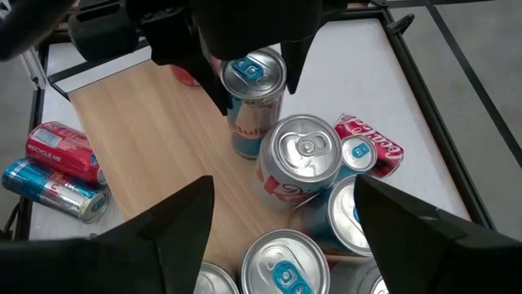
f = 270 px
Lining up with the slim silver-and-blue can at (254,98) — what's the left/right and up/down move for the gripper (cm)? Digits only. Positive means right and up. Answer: [-1.5, 2.1]
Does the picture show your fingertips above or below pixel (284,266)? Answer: above
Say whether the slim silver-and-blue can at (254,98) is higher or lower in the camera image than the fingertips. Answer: higher
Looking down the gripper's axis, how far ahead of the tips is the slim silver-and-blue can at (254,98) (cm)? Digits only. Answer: 9.7
